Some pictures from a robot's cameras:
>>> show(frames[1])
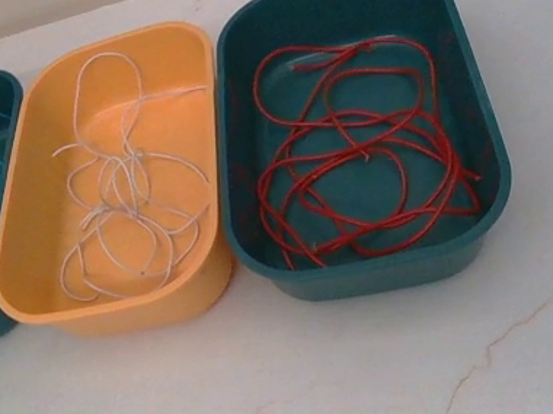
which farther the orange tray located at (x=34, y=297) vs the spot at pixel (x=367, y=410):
The orange tray located at (x=34, y=297).
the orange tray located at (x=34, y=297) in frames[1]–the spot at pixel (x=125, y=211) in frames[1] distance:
0.097 metres.
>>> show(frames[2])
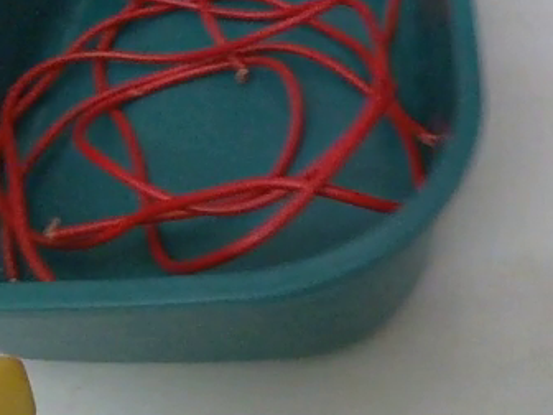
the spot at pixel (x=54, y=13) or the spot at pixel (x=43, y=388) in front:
The spot at pixel (x=43, y=388).
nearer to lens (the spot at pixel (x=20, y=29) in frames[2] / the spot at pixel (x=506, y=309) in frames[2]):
The spot at pixel (x=506, y=309) in frames[2].
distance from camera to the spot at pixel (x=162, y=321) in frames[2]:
0.132 metres.
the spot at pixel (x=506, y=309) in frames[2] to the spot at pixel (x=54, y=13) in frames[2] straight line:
0.201 metres.
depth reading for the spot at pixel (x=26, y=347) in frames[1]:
0.411 metres.
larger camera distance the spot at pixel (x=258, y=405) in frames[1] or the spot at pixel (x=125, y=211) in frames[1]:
The spot at pixel (x=125, y=211) in frames[1].
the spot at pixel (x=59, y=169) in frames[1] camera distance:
0.475 metres.
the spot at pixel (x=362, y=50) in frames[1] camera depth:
0.471 metres.
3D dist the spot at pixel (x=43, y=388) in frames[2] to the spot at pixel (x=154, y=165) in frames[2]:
0.074 metres.
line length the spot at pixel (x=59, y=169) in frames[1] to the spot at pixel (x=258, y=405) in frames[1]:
0.264 metres.
